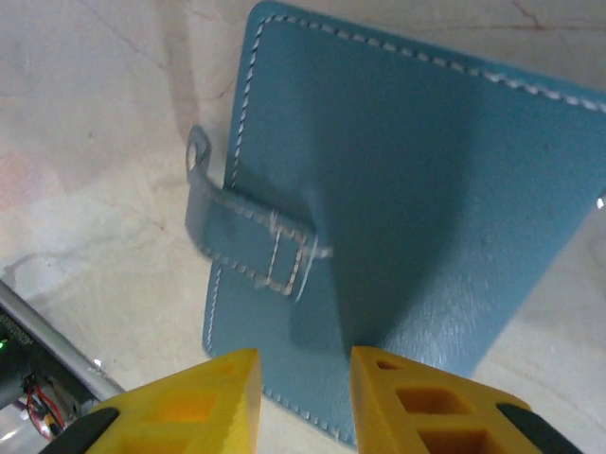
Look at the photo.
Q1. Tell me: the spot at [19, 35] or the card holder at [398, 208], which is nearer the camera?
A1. card holder at [398, 208]

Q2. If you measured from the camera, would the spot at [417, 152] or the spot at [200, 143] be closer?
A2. spot at [417, 152]

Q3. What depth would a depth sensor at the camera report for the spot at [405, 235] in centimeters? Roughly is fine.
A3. 8

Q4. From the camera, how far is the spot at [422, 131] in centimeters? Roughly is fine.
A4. 7

